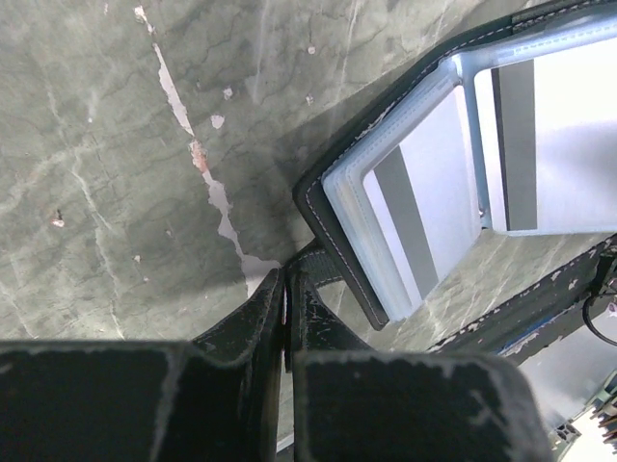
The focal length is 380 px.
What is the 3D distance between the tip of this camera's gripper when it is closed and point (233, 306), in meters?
0.034

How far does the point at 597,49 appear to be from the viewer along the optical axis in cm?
11.7

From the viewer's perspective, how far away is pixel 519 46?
123 mm

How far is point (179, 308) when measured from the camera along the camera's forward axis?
14.3 centimetres

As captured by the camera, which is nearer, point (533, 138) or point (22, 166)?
point (22, 166)

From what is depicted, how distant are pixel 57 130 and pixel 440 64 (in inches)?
4.71

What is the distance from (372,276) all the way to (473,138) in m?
0.068

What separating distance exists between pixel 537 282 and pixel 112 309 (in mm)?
282

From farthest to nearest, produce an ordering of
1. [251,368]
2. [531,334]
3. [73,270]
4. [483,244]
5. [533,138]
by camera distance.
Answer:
[531,334] → [483,244] → [533,138] → [73,270] → [251,368]

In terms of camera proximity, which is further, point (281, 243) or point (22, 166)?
point (281, 243)

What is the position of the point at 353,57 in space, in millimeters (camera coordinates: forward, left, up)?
(122, -15, 57)

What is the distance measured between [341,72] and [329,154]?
1.04 inches

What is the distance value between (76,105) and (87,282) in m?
0.056

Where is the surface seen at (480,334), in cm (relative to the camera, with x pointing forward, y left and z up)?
(28.1, -12.9, -7.6)

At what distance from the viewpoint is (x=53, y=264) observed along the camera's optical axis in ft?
0.370

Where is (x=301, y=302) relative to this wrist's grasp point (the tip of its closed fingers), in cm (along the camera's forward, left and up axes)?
(-4.2, 0.3, -0.1)

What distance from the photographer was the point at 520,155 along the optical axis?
150 millimetres

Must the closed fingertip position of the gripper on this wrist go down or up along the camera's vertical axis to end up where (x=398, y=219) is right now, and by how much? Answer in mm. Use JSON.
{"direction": "up", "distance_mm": 24}

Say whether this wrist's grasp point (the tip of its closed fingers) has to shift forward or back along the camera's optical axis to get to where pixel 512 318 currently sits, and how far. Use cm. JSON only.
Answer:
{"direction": "forward", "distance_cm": 14.1}

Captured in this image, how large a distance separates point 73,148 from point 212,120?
0.124 feet

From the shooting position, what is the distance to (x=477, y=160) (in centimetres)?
15.5

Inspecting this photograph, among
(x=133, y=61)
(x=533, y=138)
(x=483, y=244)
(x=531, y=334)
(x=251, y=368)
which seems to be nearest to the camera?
(x=251, y=368)

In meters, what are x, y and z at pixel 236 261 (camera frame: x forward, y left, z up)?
(0.143, 0.027, -0.011)

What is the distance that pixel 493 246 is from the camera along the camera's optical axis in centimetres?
22.4

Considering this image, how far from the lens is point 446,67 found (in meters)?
0.129

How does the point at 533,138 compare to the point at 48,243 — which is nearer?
the point at 48,243

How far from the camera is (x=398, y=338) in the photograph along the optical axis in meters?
0.230
